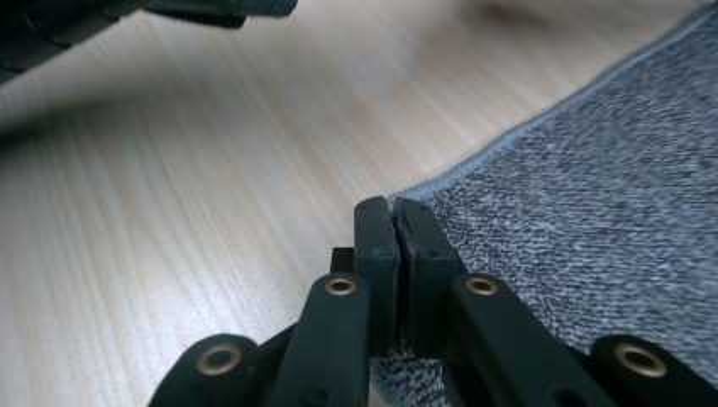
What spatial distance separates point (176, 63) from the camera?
0.515ft

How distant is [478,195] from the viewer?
13.4 centimetres

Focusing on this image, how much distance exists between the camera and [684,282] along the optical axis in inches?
4.85

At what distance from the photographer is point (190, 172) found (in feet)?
0.44

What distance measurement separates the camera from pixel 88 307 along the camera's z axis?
0.11 m

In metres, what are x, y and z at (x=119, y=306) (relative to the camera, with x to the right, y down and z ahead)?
(-0.073, 0.031, 0.112)

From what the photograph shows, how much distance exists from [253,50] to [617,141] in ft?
0.52

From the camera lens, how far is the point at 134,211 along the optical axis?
12.6 cm

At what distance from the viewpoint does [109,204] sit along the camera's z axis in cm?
12.6

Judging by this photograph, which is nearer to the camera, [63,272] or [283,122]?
[63,272]

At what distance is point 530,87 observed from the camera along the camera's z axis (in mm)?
160

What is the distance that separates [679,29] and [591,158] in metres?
0.10

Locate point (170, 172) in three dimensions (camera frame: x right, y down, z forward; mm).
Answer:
(-68, -11, 133)

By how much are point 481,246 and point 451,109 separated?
0.197ft

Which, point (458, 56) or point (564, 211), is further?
point (458, 56)

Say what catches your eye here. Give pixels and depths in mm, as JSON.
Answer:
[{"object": "mat", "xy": [593, 211], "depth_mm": 134}]

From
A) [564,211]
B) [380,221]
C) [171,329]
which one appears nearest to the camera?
[380,221]

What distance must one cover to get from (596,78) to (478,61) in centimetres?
5.4
